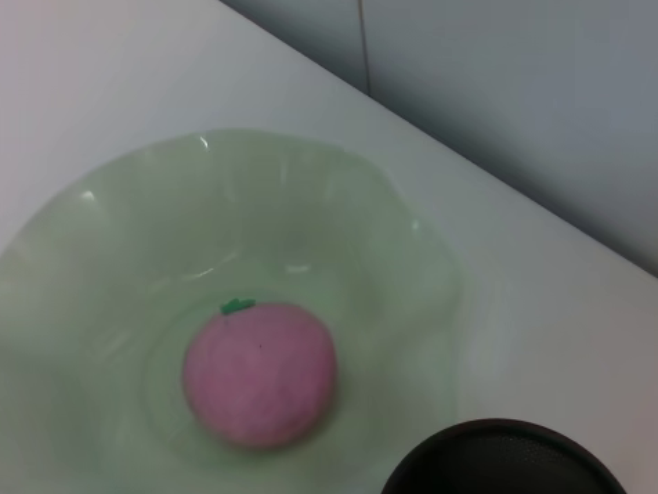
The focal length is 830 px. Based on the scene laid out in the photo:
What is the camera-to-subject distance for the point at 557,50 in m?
0.38

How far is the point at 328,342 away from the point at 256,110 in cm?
18.7

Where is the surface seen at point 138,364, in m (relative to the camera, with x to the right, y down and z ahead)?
(-0.092, 0.057, 0.408)

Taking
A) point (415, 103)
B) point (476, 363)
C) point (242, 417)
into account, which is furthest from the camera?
point (415, 103)

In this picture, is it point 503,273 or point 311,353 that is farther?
point 503,273

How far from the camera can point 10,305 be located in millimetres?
384

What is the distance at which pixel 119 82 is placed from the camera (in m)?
0.52

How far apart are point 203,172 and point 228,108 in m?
0.09

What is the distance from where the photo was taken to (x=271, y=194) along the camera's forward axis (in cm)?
41.9

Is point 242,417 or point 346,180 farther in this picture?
point 346,180

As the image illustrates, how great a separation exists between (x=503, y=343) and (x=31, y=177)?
28.1 cm

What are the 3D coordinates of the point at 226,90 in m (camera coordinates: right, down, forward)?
(-0.062, -0.094, 0.508)

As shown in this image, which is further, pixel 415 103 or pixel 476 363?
pixel 415 103

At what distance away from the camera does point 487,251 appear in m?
0.43

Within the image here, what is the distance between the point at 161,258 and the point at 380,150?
5.36 inches

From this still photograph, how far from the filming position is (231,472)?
1.232ft

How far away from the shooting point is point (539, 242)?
0.43 m

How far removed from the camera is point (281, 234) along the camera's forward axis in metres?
0.42

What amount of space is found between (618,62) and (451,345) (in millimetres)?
140

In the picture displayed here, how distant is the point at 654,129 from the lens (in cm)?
36.6

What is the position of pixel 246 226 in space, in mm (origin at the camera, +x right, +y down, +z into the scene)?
(-42, -11, 427)

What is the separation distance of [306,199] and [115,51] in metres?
0.20

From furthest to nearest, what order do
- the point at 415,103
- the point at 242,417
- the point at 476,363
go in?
the point at 415,103 → the point at 476,363 → the point at 242,417
